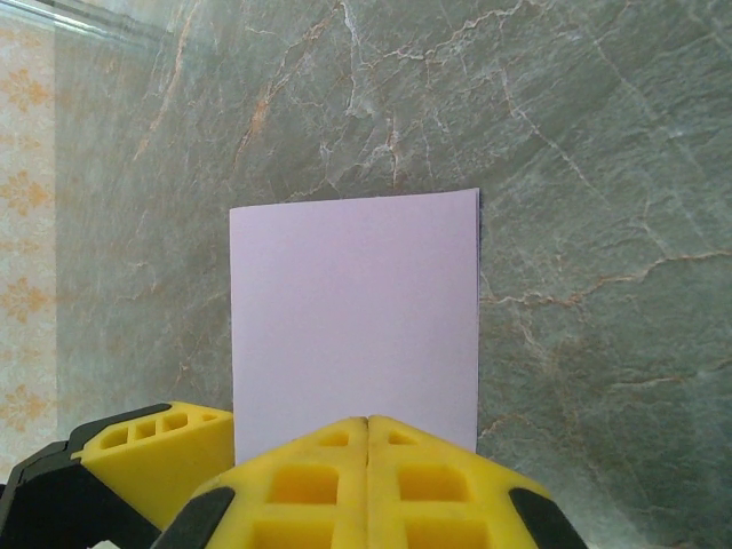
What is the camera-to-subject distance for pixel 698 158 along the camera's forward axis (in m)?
0.08

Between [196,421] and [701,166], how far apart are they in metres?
0.19

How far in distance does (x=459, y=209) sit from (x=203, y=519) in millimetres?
88

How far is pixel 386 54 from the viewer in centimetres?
13.6

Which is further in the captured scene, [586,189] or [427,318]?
[427,318]

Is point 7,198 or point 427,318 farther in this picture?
point 7,198

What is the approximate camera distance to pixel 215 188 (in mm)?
225

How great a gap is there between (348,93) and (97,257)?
1.192 ft

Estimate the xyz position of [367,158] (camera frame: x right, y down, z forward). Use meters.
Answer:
(-0.001, -0.036, 0.142)

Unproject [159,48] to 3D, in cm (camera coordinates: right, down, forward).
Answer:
(-13.8, -14.5, 28.9)

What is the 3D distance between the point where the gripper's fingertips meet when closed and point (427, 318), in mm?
40

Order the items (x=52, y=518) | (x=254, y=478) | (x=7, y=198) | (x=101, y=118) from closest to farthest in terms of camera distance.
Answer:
(x=254, y=478) < (x=52, y=518) < (x=101, y=118) < (x=7, y=198)

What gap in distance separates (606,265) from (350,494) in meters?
0.07

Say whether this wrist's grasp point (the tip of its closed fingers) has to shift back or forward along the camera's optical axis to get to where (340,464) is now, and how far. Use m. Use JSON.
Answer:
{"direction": "back", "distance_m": 0.022}

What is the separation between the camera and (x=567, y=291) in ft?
0.31

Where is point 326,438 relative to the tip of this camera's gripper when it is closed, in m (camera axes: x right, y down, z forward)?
(-0.008, -0.005, -0.014)

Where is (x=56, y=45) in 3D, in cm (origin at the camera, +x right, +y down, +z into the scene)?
(-41.7, -29.9, 58.8)

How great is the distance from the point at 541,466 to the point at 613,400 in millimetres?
23

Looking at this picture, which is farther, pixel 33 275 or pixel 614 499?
pixel 33 275

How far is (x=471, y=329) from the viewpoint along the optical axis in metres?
0.11

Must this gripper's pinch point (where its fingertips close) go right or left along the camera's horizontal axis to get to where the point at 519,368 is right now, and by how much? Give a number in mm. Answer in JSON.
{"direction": "right", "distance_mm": 34}

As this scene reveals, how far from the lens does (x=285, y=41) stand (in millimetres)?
178

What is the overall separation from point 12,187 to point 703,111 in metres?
0.73

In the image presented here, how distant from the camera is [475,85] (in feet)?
0.37

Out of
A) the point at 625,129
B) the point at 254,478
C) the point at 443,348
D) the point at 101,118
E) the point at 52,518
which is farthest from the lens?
the point at 101,118

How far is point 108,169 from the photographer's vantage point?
1.265ft

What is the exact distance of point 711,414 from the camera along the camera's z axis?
0.253 feet
